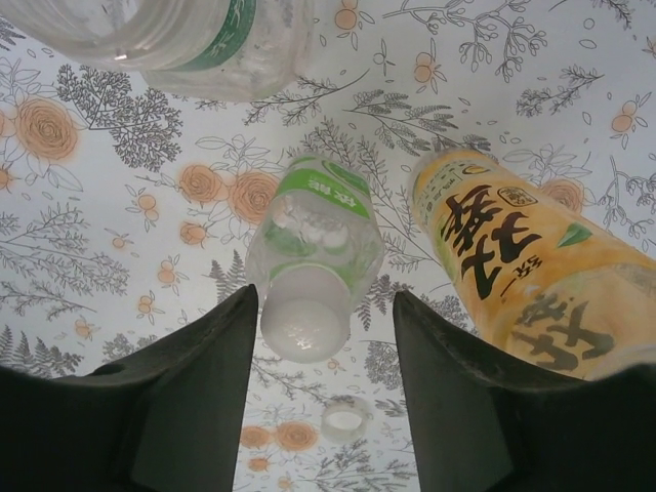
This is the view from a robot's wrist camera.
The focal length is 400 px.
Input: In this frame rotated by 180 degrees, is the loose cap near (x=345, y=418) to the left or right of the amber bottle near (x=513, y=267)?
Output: Right
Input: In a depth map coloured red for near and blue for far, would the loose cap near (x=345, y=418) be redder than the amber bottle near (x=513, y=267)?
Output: No
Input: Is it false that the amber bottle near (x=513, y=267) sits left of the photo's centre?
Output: Yes
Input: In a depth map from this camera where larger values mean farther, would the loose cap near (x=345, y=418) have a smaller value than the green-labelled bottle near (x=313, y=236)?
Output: No
